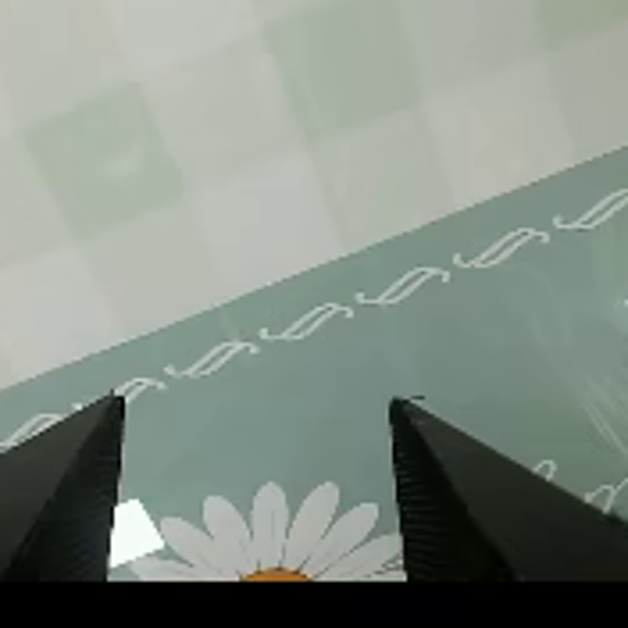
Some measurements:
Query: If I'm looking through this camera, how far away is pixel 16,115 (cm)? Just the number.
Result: 24.8
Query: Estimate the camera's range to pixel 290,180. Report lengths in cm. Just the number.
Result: 26.9
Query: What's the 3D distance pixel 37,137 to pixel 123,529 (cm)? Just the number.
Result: 15.0
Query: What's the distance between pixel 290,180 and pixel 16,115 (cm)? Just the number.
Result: 8.5
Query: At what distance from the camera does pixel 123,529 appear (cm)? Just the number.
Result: 31.9
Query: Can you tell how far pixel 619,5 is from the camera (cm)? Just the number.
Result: 25.8
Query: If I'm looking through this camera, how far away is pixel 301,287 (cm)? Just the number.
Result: 28.5
